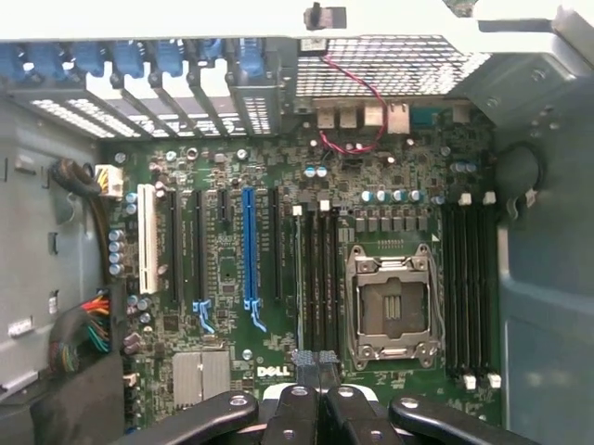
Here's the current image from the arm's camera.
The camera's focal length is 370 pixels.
The distance between the lens and the motherboard located at x=278, y=278 is 301 millimetres.
The distance between the lens and the spot at pixel x=579, y=146 is 224 millimetres.
The distance between the lens and the spot at pixel x=62, y=246 is 253 millimetres.
The distance between the lens and the spot at pixel x=559, y=158 is 241 millimetres.
The distance between the lens and the spot at pixel x=107, y=25 is 154 millimetres.
